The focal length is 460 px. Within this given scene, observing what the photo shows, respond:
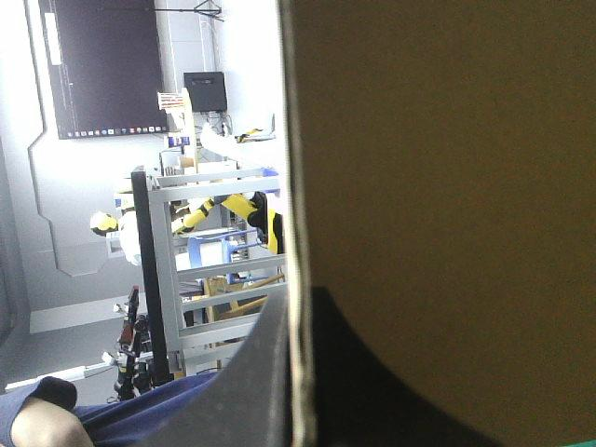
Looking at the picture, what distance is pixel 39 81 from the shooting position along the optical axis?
5.733 m

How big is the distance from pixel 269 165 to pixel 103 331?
169.69 inches

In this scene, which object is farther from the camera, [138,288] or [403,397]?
[138,288]

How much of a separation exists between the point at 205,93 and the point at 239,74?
0.837m

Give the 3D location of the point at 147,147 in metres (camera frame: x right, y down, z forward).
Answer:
(-1.904, -0.688, 5.992)

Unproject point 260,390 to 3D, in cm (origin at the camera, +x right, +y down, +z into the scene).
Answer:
(-0.5, 3.0, 7.3)

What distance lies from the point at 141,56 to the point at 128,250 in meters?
4.161

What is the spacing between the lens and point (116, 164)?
235.17 inches

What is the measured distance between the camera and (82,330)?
589.4 cm

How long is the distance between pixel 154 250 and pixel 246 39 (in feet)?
11.949

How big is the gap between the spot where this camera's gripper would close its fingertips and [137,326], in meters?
2.323

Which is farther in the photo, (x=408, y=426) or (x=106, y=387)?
(x=106, y=387)

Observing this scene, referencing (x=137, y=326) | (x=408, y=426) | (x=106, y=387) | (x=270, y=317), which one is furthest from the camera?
(x=106, y=387)

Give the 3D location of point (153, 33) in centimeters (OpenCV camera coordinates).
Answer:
(-175.7, -208.8, 577.4)

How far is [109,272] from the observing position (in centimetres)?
621.6

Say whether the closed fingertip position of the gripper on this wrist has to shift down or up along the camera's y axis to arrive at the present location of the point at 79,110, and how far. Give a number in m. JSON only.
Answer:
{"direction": "up", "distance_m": 1.161}

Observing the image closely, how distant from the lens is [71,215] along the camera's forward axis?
598.5cm

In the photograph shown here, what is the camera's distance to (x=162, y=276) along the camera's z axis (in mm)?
1730

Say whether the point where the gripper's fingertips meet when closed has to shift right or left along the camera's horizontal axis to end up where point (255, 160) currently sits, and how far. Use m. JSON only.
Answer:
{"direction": "left", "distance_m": 0.216}

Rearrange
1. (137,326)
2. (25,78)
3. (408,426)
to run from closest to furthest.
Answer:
(408,426), (137,326), (25,78)

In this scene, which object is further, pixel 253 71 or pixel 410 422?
pixel 253 71

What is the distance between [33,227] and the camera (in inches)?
235.65

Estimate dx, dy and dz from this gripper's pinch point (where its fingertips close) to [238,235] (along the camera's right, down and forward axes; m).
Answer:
(-0.572, 0.323, 4.591)

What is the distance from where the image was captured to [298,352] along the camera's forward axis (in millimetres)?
102

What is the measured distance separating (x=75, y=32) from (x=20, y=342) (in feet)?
12.849

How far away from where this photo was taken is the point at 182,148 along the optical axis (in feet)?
11.753

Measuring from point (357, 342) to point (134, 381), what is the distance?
2047mm
